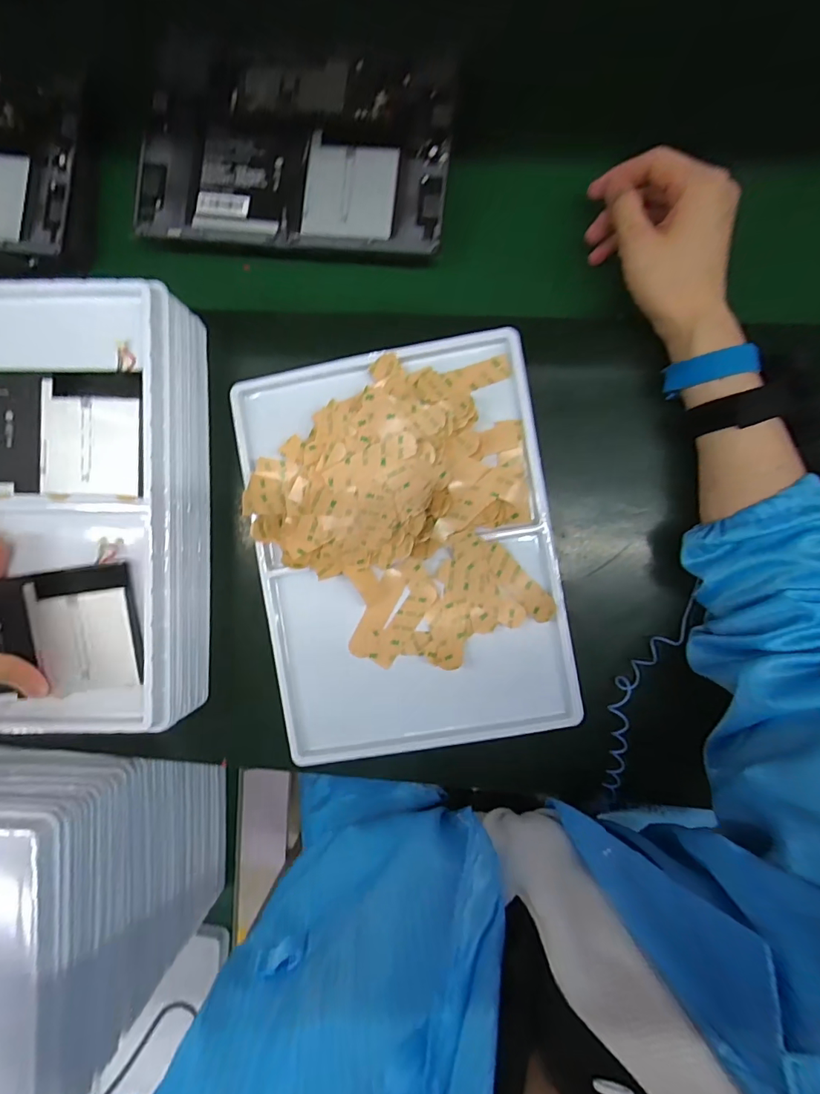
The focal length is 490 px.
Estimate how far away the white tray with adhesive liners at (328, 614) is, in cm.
39.2
